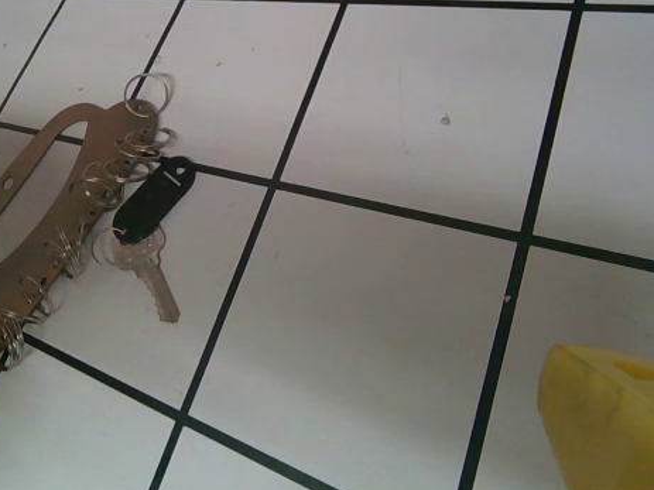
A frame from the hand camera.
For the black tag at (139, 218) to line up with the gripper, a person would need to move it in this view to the right.
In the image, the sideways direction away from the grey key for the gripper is right.
